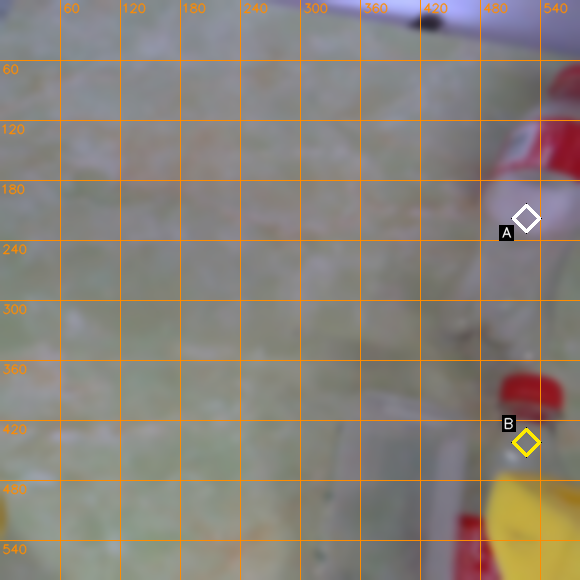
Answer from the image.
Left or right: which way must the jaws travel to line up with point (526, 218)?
Right!
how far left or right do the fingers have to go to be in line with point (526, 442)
Around 14.9 centimetres to the right.
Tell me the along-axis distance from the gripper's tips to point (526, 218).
Point (526, 218): 22.5 centimetres.
